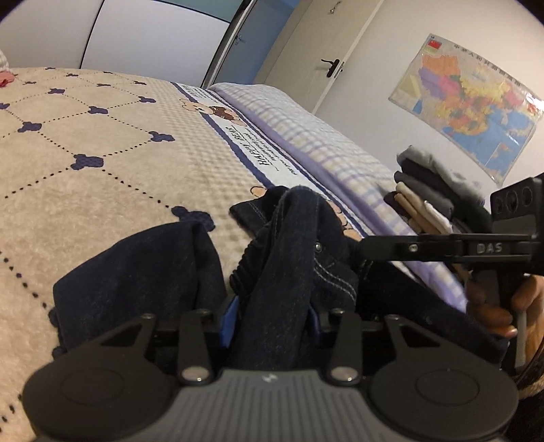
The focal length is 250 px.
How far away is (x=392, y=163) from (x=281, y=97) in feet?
2.89

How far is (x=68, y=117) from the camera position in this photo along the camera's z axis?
0.38m

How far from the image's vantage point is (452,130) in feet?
3.91

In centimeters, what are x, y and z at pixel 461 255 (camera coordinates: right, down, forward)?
(12.4, 1.0, 13.0)

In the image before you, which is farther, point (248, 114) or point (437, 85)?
point (437, 85)

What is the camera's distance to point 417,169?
525mm

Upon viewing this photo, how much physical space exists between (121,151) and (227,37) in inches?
58.37

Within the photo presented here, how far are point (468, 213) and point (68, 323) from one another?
63.9 centimetres

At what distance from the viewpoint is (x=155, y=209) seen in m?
0.30

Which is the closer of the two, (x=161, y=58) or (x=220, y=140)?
(x=220, y=140)

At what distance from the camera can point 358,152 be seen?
35.13 inches

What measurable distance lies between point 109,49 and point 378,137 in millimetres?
1849

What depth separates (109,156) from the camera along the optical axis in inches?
13.47

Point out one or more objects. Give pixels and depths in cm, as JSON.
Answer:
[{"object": "beige bed blanket", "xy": [102, 163], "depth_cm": 31.8}, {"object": "checked quilt", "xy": [306, 136], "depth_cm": 76.4}]

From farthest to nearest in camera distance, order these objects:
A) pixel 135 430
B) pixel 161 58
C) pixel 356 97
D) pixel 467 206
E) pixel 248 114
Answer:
pixel 356 97, pixel 161 58, pixel 248 114, pixel 467 206, pixel 135 430

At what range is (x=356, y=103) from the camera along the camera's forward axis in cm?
164.4

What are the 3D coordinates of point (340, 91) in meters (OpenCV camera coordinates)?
(0.558, -1.167, 1.708)

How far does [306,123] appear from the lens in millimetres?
949
